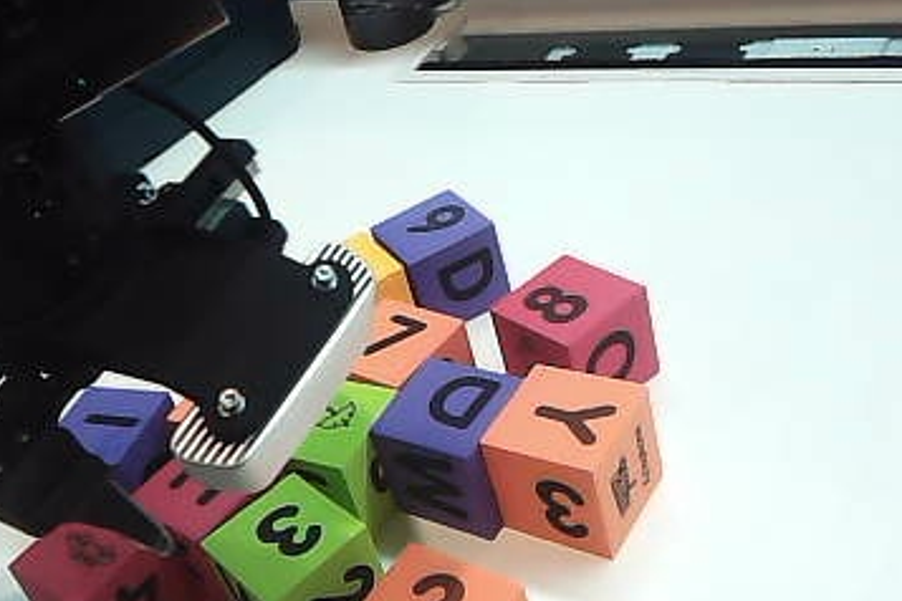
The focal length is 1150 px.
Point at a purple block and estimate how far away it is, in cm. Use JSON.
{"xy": [443, 410], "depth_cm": 48.5}
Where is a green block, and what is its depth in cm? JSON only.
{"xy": [296, 559], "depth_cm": 44.1}
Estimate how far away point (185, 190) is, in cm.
37.4
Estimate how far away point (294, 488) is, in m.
0.472
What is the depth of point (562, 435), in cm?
45.1
